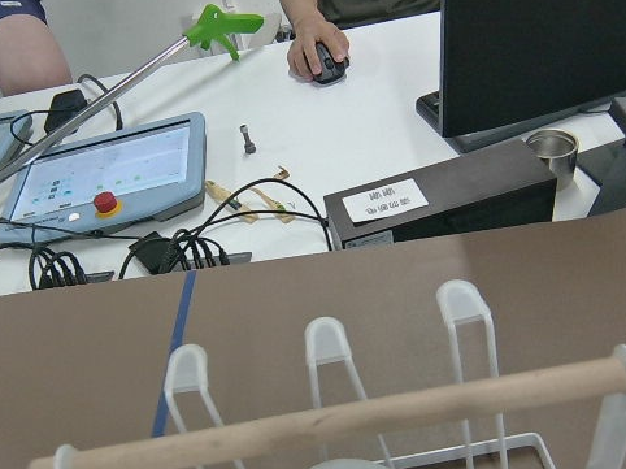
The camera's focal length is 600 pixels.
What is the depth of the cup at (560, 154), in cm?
70.4
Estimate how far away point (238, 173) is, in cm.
84.9
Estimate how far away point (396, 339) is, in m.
0.464
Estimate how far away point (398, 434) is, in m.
0.409
